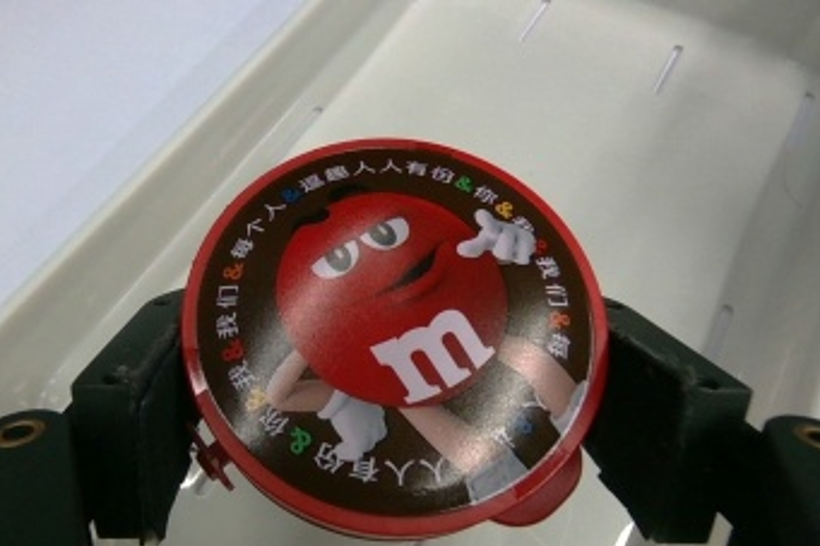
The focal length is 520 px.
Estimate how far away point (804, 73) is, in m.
0.23
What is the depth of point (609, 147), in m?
0.22
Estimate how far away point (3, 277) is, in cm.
20.7
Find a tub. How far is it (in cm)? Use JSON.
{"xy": [395, 330], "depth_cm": 6.8}
